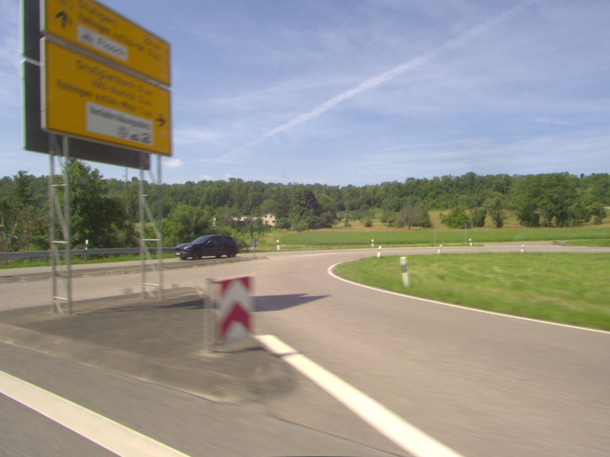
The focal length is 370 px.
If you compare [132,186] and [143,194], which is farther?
[132,186]

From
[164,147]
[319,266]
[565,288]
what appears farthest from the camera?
[319,266]

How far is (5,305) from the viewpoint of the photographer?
8605mm

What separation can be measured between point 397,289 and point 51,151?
9303mm

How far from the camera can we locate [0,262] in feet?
68.6

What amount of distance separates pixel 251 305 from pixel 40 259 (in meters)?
19.6

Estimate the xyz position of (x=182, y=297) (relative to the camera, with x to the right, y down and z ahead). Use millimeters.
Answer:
(-2950, 1601, 9108)

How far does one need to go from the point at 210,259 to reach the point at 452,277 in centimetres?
1365

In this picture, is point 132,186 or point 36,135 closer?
point 36,135

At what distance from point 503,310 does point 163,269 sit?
14.8 m

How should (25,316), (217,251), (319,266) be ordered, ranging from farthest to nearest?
(217,251) > (319,266) > (25,316)

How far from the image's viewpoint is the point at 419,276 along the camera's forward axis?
57.6ft

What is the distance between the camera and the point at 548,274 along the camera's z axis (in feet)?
62.5

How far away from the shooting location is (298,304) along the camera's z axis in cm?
890

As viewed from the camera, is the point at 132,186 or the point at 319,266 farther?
the point at 132,186

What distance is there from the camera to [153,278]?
14239mm

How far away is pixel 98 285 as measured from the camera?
40.2 feet

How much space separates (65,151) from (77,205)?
2467 cm

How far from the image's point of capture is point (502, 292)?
12.1m

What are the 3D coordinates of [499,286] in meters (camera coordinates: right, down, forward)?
(7.08, 2.03, 13.43)

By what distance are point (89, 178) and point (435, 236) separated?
64.0 meters

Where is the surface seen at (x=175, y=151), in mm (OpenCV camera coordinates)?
(-2969, -1705, 8689)

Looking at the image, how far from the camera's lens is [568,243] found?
50414mm
